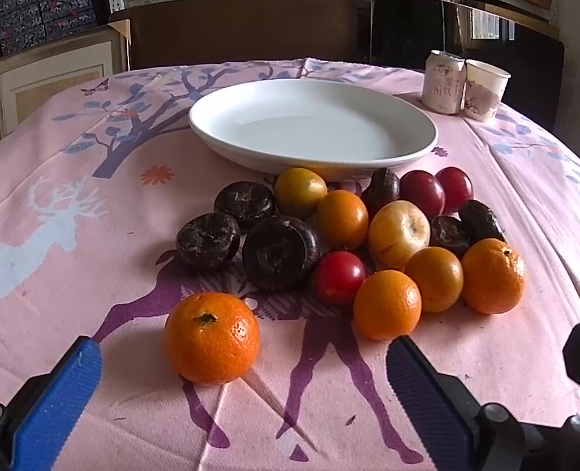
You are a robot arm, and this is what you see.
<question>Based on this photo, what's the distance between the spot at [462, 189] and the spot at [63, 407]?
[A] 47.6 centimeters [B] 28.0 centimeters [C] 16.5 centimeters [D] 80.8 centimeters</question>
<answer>[B] 28.0 centimeters</answer>
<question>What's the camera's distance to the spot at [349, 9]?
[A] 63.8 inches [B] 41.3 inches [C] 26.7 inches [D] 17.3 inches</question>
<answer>[B] 41.3 inches</answer>
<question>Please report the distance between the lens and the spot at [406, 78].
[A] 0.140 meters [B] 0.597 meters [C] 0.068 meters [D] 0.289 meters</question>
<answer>[B] 0.597 meters</answer>
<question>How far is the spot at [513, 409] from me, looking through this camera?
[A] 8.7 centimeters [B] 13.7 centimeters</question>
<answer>[B] 13.7 centimeters</answer>
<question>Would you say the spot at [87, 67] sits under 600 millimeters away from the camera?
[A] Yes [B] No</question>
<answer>[B] No</answer>
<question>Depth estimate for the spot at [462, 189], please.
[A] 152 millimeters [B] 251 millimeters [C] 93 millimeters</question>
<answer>[B] 251 millimeters</answer>
